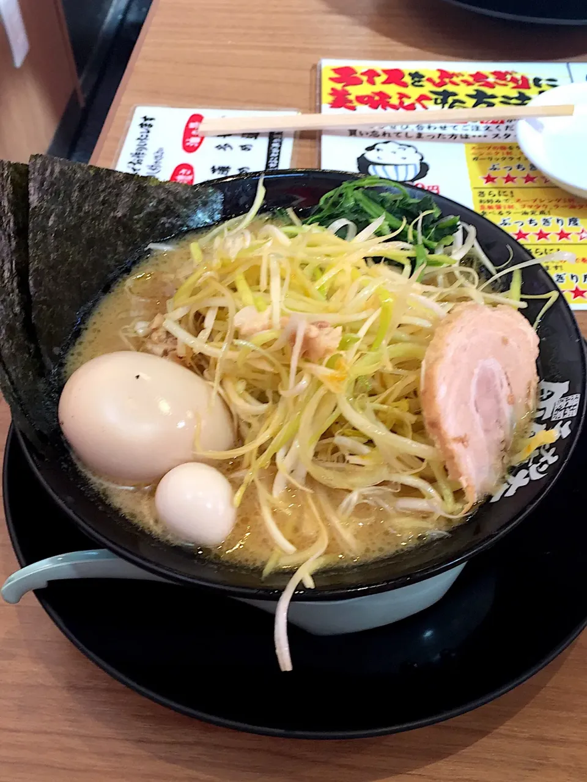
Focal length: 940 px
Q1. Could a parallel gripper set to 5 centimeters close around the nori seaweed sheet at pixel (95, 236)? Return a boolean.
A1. False

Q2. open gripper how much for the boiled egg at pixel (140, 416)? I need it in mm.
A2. 42 millimeters.

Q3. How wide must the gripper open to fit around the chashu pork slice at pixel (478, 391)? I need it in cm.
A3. 3.7 centimeters.

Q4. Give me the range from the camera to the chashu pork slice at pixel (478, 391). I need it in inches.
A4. 11.9 inches.

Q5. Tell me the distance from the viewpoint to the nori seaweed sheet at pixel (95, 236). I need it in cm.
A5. 36.4 centimeters.

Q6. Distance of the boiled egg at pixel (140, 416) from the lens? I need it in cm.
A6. 29.5 centimeters.

